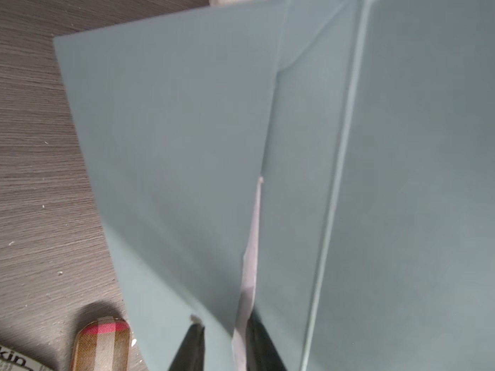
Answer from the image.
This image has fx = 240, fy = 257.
**Question:** how should u move the fingers to reach the envelope located at 348,99 (side, height, depth)
In meters, please. A rough figure will do. Leave out the unit. Use signs: + is left and down and forward.
**Answer:** (-0.03, -0.08, -0.01)

